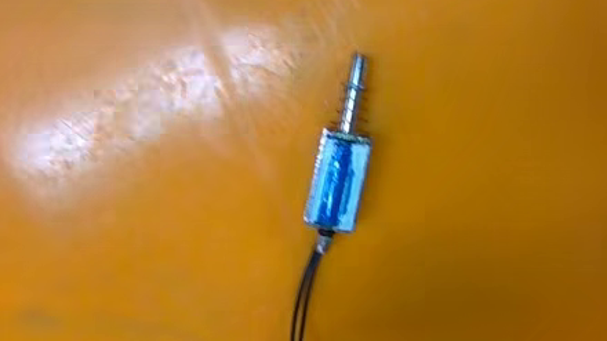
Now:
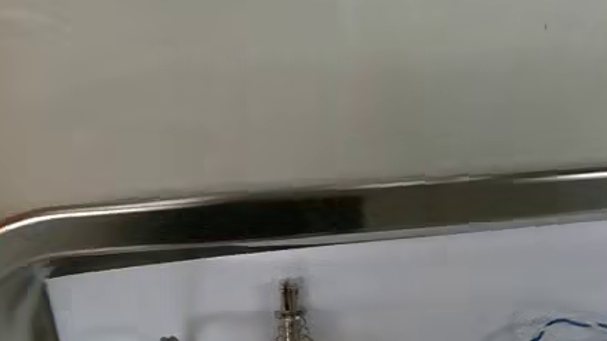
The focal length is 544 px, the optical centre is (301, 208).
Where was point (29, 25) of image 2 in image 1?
out of view
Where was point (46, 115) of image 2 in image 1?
out of view
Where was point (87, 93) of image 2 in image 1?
out of view
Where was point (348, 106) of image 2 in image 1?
out of view
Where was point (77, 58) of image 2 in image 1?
out of view
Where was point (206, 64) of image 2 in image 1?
out of view
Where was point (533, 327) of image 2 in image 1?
out of view
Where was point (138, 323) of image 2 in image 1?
out of view
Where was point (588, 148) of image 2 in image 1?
out of view
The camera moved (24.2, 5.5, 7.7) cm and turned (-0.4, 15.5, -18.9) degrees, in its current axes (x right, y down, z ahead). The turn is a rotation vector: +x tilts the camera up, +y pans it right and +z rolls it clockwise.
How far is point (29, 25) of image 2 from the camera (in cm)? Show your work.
Match in image 1: out of view, so can't triangulate
Estimated depth: about 13.8 cm
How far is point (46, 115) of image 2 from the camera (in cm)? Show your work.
Match in image 1: out of view, so can't triangulate
Estimated depth: about 14.4 cm
